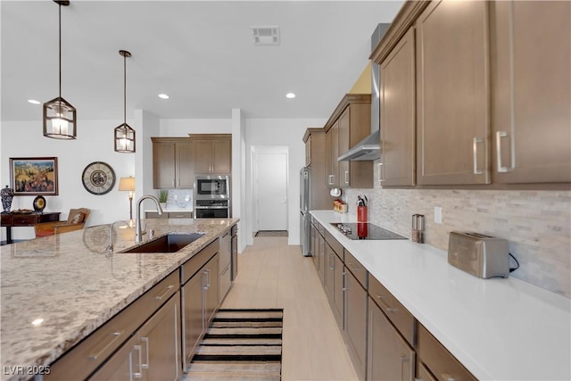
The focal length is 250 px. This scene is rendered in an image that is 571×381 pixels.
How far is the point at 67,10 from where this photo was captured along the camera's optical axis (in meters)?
2.19

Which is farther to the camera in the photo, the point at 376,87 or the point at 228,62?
the point at 228,62

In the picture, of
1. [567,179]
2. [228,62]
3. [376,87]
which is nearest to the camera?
[567,179]

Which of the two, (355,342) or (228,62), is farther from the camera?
(228,62)

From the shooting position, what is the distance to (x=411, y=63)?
1372 millimetres

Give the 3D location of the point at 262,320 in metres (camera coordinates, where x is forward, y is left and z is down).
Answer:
(2.48, 0.23, 1.30)

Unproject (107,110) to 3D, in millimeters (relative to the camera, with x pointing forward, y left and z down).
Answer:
(5059, 3616, -1631)

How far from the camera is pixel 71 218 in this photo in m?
5.47

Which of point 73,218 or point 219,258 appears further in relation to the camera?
point 73,218

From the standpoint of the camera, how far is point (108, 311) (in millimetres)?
850

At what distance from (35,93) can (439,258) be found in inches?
239

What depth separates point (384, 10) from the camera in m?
2.18

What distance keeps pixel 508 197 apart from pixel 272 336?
6.63 ft

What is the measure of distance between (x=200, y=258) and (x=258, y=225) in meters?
5.45

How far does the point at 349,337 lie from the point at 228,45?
10.0 ft

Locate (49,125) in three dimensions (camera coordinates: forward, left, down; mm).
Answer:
(2086, 1977, -546)

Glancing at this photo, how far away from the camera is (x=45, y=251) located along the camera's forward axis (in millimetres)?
1619

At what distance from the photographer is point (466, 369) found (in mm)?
657

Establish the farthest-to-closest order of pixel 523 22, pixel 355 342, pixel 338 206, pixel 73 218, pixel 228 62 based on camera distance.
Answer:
pixel 73 218 > pixel 338 206 > pixel 228 62 > pixel 355 342 > pixel 523 22

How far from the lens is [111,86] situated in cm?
388

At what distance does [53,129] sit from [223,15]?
1765 millimetres

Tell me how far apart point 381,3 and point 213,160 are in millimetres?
3904

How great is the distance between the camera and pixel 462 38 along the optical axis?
999mm
